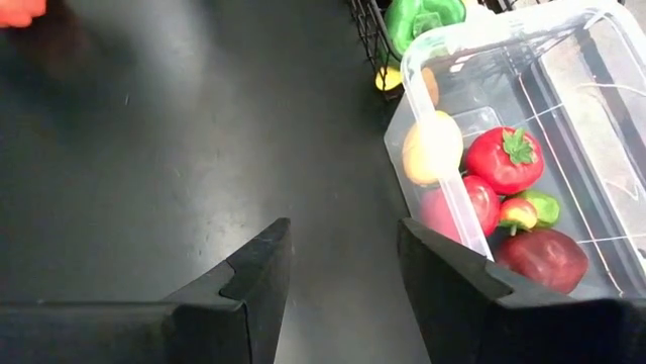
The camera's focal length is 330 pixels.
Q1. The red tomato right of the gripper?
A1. yes

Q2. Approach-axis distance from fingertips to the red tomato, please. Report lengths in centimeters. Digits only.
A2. 20.1

